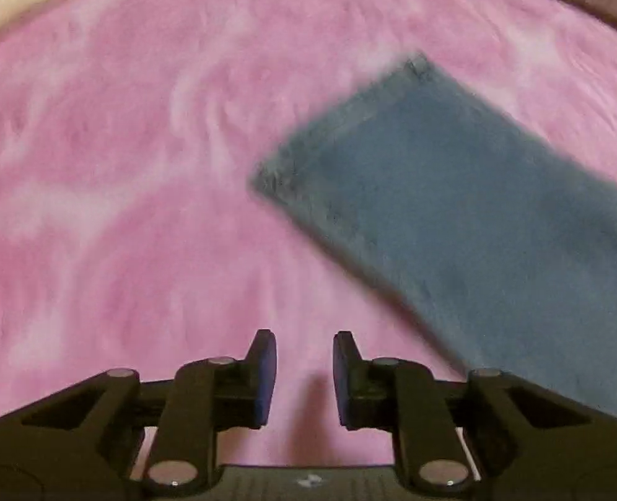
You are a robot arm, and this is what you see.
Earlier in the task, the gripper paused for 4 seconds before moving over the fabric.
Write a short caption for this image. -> Gripper above blue cloth on pink fabric
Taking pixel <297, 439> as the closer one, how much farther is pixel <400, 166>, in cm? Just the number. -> 6.3
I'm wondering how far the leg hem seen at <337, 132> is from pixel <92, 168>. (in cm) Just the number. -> 12.6
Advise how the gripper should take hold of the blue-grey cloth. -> Pinch its hemmed edge gently
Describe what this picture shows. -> A black two-jaw gripper is held over a mottled pink fabric surface, with a piece of blue-grey cloth with a hemmed end lying at the right.
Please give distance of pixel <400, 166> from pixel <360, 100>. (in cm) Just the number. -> 5.0
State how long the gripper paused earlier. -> 4 seconds
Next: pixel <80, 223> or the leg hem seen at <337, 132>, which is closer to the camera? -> pixel <80, 223>
